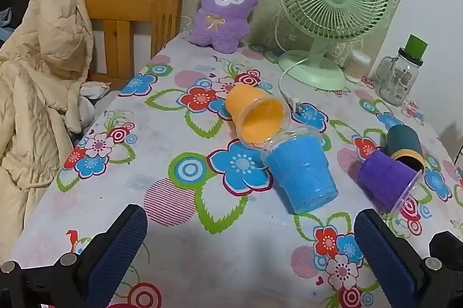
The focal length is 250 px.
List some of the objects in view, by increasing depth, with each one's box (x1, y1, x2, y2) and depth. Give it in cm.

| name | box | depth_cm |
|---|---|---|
| blue plastic cup | [262, 127, 338, 214] | 25.6 |
| purple plastic cup | [358, 150, 420, 211] | 27.4 |
| dark green cup | [385, 125, 426, 172] | 34.1 |
| orange plastic cup | [225, 84, 290, 146] | 37.0 |
| clear bottle | [378, 35, 427, 106] | 51.3 |

